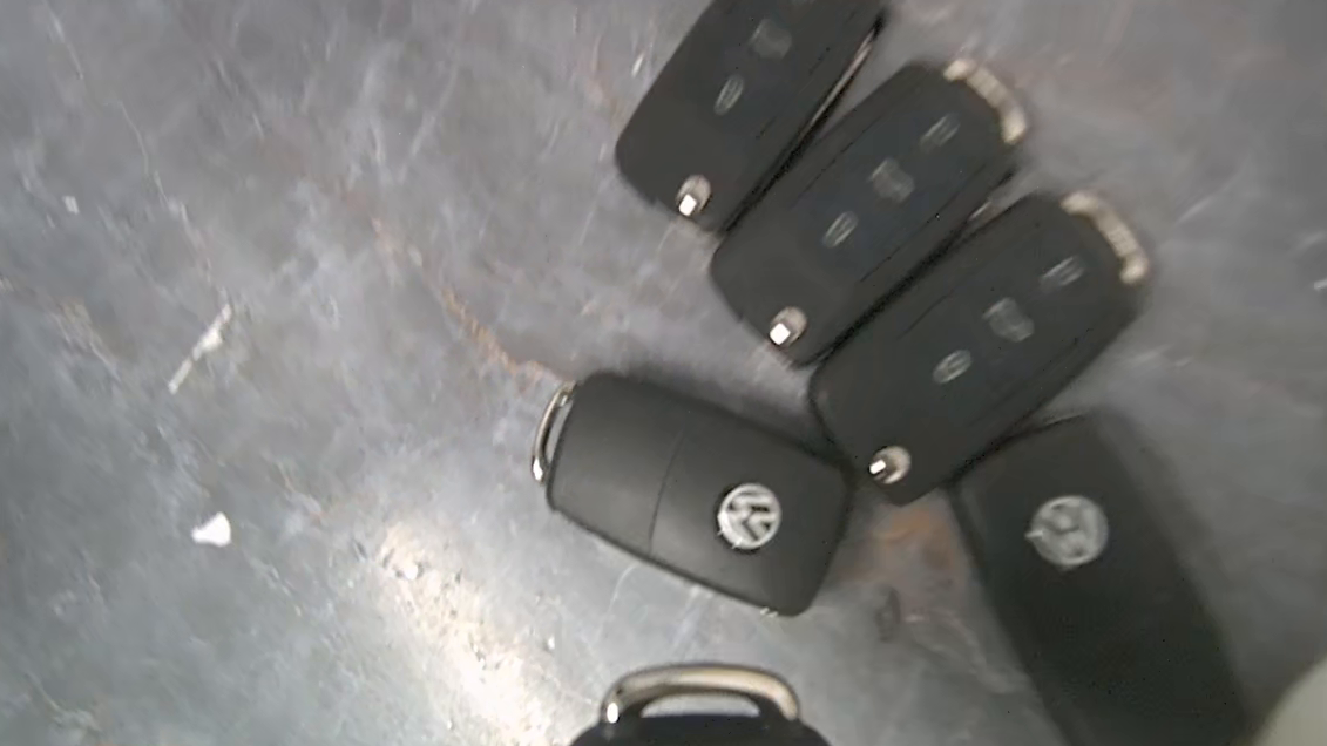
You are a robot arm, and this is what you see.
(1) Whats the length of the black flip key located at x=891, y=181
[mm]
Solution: 72 millimeters.
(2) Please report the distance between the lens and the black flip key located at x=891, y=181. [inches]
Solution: 6.3 inches.
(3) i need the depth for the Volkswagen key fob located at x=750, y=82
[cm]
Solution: 16.6 centimeters.
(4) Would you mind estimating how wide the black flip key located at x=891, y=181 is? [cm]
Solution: 3.3 centimeters.
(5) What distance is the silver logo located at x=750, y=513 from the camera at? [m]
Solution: 0.158 meters.
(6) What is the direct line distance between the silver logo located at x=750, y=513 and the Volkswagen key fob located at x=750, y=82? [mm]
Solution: 84 millimeters.
